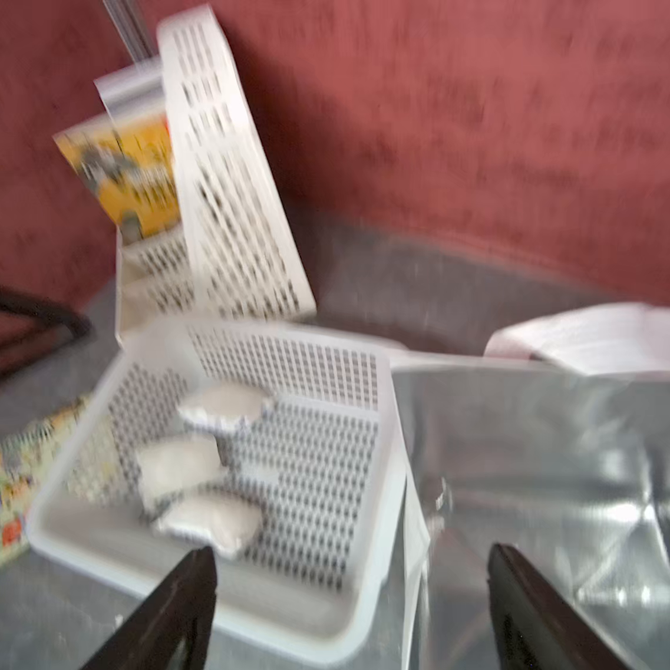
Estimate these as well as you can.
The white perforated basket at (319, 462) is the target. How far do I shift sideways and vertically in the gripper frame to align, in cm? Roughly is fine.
Left: 3 cm, then down: 24 cm
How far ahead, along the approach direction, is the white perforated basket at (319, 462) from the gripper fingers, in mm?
303 mm
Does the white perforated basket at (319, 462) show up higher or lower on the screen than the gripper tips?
Higher
